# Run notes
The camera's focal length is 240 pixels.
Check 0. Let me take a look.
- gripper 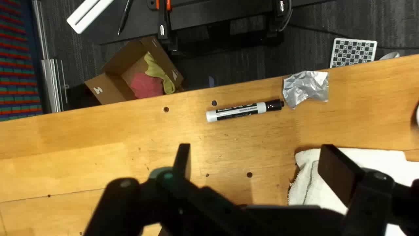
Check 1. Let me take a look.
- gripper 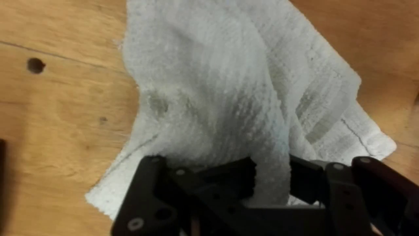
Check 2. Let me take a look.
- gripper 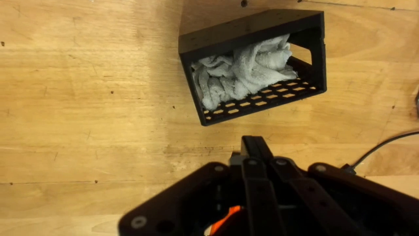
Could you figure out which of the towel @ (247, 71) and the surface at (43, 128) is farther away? the surface at (43, 128)
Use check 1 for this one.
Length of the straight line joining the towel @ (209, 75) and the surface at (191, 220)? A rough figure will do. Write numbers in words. seven centimetres
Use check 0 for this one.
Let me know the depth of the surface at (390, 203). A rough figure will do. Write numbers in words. nine centimetres
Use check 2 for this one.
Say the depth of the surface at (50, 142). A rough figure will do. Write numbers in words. thirty-eight centimetres
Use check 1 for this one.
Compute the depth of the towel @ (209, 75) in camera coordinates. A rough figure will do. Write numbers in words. thirteen centimetres
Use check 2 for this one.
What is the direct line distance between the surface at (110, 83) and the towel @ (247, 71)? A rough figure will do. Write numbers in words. twenty-one centimetres
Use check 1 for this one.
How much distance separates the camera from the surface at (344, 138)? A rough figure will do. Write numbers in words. sixteen centimetres
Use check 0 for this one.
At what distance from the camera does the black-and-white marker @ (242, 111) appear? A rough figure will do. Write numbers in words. thirty-seven centimetres
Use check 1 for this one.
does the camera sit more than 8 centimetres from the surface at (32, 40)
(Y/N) Y
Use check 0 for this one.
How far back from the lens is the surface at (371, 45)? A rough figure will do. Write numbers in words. one hundred thirteen centimetres
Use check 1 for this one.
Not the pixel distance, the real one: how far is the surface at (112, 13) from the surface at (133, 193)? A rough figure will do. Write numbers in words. eleven centimetres
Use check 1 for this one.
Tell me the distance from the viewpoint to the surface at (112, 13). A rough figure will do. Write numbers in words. fourteen centimetres
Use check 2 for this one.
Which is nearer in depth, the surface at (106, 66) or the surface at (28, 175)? the surface at (106, 66)
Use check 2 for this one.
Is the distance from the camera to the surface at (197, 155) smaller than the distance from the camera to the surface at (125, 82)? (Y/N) N
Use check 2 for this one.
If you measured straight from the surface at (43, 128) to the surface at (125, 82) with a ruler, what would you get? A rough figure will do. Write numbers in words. fifteen centimetres
